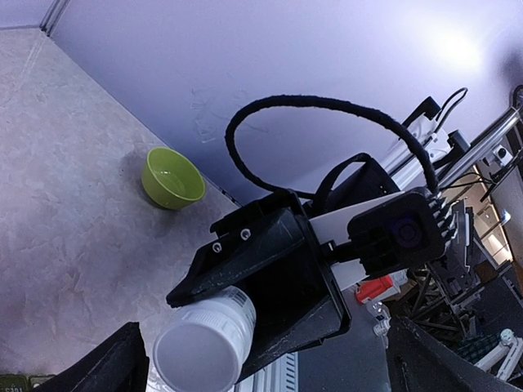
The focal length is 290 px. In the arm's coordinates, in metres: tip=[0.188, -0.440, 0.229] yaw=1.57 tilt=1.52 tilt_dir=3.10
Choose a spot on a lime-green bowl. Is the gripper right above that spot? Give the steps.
Lime-green bowl: at (173, 195)
Spot straight below the gripper: (255, 344)
Offset right in the picture ≈ -0.021 m
Offset up in the picture ≈ 0.297 m
Picture right, in the arm's axes = (cos(yaw), sin(yaw)) = (cos(1.57), sin(1.57)) = (0.001, 1.000)
Picture up, in the arm's axes = (-sin(yaw), cos(yaw)) = (-1.000, 0.001)
Move = offset right * picture right + offset up * picture up = -0.021 * (0.001, 1.000) + 0.297 * (-1.000, 0.001) = (-0.297, -0.021) m
Goal = tip + move = (0.188, -0.440) + (-0.297, -0.021) = (-0.109, -0.461) m
Length of the move = sqrt((-0.297)^2 + (-0.021)^2) = 0.298 m
Lined up (within 0.02 m)? 0.298 >= 0.02, so no
